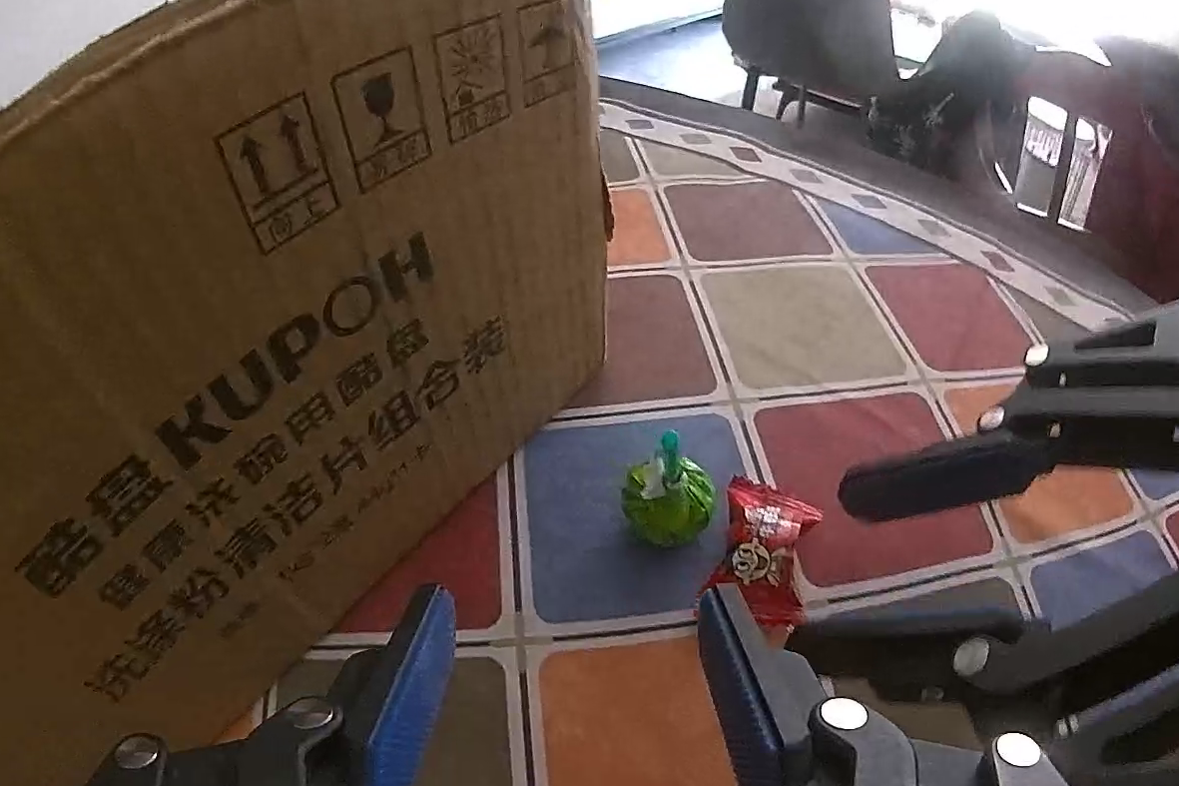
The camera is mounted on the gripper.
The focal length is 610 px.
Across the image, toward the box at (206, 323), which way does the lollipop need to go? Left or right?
left
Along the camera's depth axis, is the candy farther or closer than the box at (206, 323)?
farther
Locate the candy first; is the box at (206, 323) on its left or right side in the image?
left
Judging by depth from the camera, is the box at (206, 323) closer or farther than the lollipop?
closer
